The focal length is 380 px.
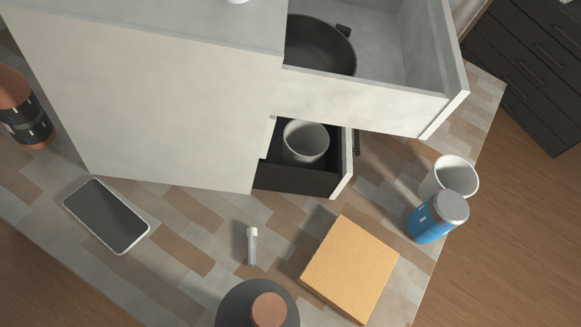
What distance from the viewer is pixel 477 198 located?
62.93 inches

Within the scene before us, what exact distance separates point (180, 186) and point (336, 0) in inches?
16.95

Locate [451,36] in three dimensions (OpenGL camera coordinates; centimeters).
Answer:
(21.1, 16.7, -49.5)

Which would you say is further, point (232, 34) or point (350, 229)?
point (350, 229)

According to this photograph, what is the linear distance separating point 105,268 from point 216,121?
0.310 meters

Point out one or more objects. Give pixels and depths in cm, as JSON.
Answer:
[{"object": "can", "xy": [436, 217], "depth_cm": 63.7}, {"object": "box", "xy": [349, 270], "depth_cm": 65.1}, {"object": "phone", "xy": [106, 216], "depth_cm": 63.1}, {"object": "battery", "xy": [251, 246], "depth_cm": 64.4}]

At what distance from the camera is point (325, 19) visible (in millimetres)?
624

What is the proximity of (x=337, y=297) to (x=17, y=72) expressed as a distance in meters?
0.612

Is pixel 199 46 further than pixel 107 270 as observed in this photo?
No

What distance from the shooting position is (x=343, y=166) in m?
0.657

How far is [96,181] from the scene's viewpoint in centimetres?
65.7

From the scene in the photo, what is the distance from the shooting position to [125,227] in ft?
2.061

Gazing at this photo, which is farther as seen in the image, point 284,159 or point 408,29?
point 284,159

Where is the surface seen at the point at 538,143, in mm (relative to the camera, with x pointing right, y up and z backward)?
(1192, 98, -1811)

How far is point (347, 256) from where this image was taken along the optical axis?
663 millimetres

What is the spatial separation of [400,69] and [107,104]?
1.424 feet

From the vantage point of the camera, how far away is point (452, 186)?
0.777 meters

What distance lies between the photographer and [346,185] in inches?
29.95
